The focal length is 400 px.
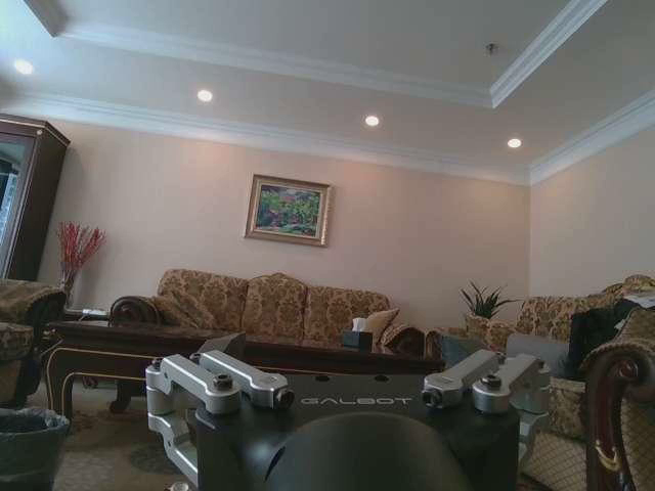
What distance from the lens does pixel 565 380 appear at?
1.931 meters

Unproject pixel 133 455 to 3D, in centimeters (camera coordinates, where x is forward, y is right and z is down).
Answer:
(163.7, -78.1, 85.6)

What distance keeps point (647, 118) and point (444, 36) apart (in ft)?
5.504

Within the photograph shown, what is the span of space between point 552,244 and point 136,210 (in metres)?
3.958

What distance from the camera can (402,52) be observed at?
2.890 meters

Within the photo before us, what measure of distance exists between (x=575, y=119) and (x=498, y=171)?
101.2 centimetres

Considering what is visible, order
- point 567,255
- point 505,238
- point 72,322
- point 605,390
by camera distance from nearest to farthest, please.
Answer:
1. point 605,390
2. point 72,322
3. point 567,255
4. point 505,238

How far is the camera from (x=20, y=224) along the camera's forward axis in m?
3.206

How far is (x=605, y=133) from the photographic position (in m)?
3.321

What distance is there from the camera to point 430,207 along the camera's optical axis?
4.087 metres

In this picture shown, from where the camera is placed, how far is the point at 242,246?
12.410ft

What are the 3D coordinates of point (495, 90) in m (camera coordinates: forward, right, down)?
(3.192, 1.393, -1.277)

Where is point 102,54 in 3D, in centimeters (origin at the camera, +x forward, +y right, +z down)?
(307.9, -171.1, -151.5)

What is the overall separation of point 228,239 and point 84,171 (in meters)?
1.493

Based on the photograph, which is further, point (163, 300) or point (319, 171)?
point (319, 171)

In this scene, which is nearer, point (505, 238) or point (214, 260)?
point (214, 260)

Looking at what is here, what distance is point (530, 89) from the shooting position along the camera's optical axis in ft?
9.765

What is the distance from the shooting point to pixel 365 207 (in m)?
3.997

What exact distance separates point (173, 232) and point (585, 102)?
363.4 cm

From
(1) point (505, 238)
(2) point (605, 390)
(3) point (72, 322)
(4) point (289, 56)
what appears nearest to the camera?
(2) point (605, 390)

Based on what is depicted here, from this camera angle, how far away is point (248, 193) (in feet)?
12.725

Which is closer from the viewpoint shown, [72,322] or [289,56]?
[72,322]

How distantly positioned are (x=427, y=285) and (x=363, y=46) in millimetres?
2231
